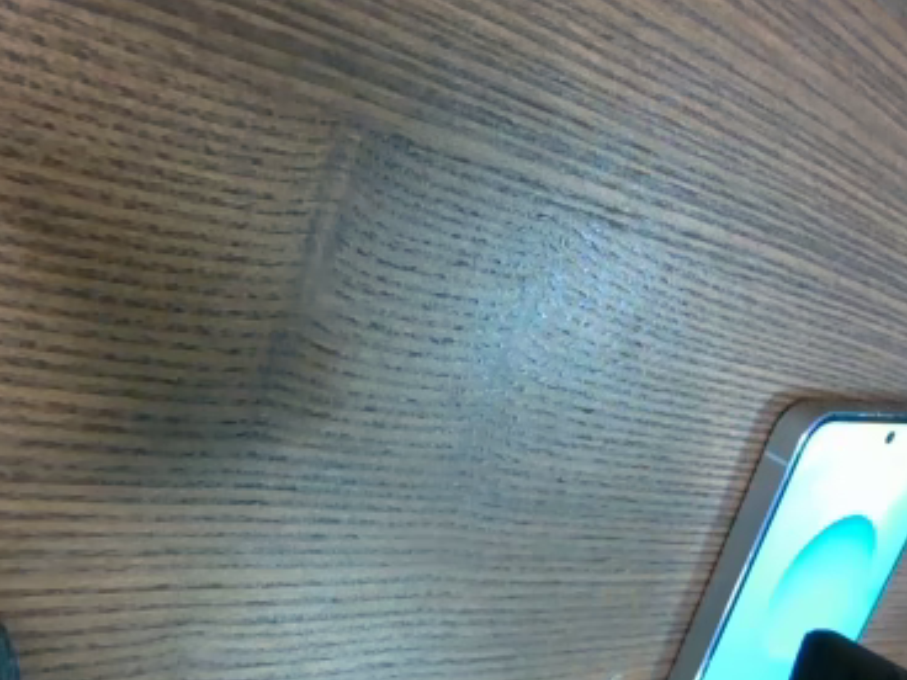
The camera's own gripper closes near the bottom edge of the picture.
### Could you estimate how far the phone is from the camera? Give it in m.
0.179 m.

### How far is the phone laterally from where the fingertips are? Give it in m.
0.100 m right.

